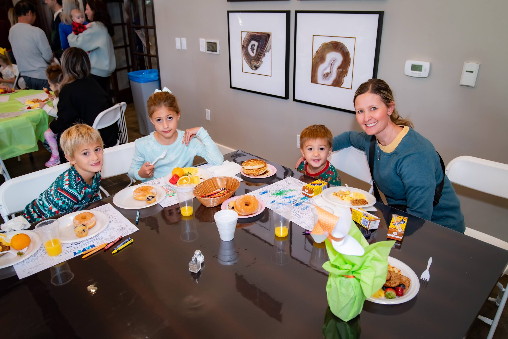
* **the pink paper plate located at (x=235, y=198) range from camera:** 172.3 cm.
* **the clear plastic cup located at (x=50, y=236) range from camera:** 141.9 cm.
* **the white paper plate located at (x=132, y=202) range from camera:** 173.8 cm.
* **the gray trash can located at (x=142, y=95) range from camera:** 418.6 cm.
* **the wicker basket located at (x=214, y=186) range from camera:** 181.8 cm.
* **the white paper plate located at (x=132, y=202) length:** 21.8 cm.
